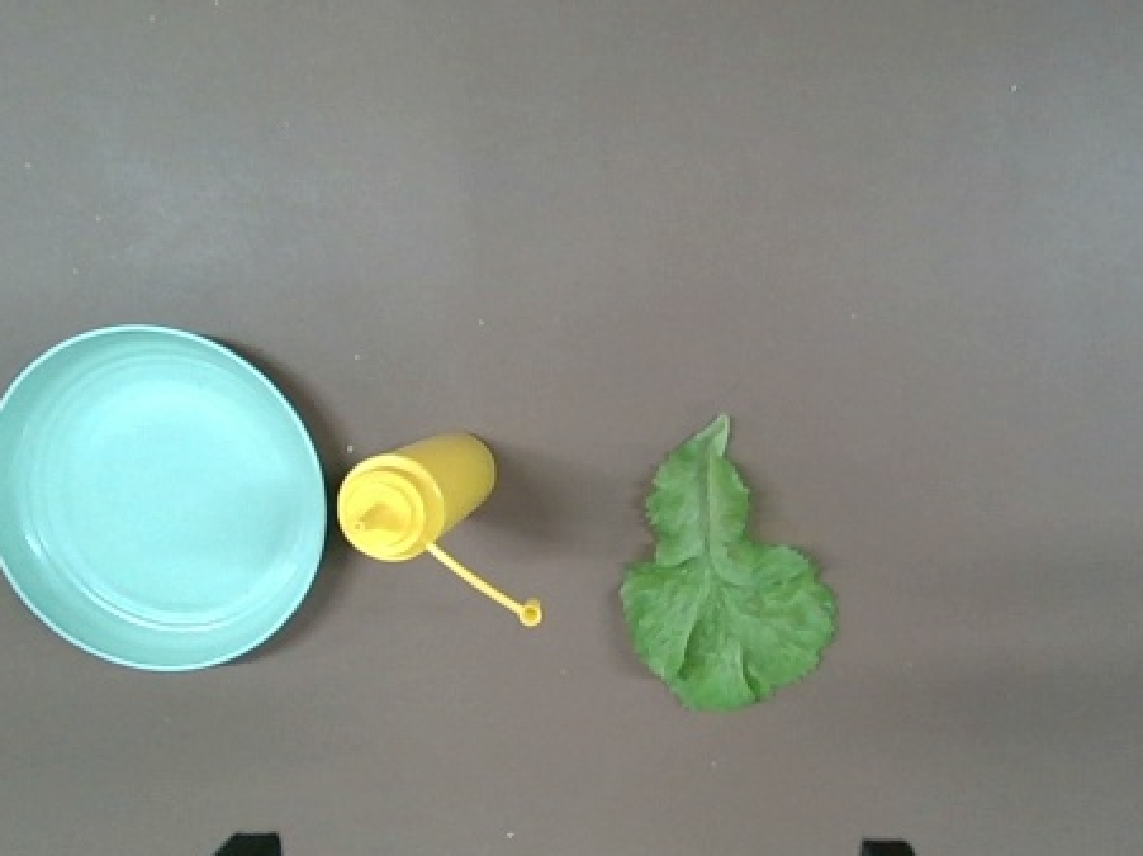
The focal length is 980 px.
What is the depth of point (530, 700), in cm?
58.9
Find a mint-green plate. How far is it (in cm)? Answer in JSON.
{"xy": [150, 474], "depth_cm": 56.5}
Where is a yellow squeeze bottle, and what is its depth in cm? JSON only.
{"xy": [416, 490], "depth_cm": 42.0}
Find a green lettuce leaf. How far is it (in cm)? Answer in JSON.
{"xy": [731, 614], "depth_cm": 56.5}
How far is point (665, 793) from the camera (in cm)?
59.7
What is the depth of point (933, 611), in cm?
57.2
